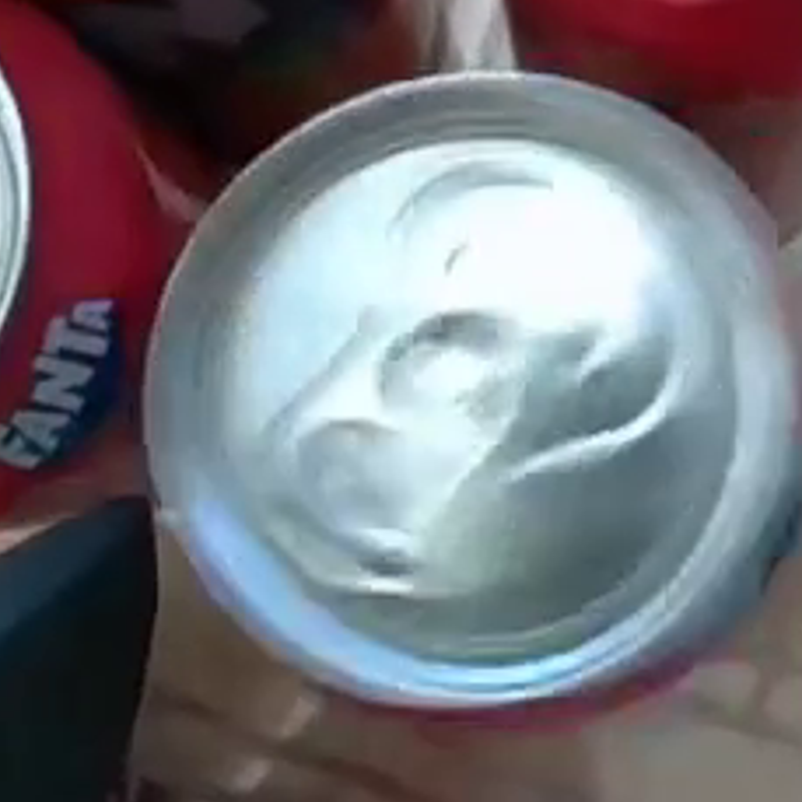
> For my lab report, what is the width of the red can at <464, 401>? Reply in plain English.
The width of the red can at <464, 401> is 0.057 m.
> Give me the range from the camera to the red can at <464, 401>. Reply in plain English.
Looking through the camera, the red can at <464, 401> is about 0.095 m away.
